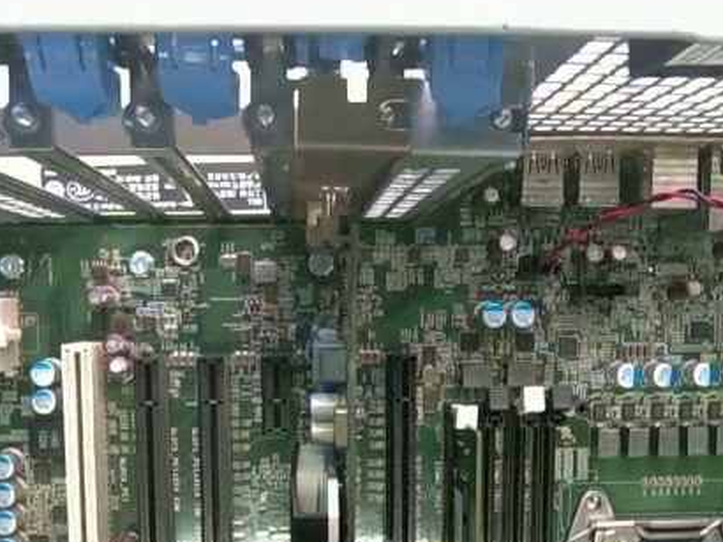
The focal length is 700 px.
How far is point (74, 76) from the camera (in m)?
0.104
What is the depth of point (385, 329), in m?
0.231
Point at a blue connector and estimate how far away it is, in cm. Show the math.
Position in the image: (73, 76)
Opposite edges: (30, 78), (117, 78)
Size in pixels = 117 - 30 = 87 px
Actual size ~ 1.3 cm
Distance from the camera = focal length * actual size / size in pixels = 700 * 1.3 / 87 = 10.5 cm
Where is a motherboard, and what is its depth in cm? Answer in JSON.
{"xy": [582, 429], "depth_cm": 23.5}
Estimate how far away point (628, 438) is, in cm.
23.5
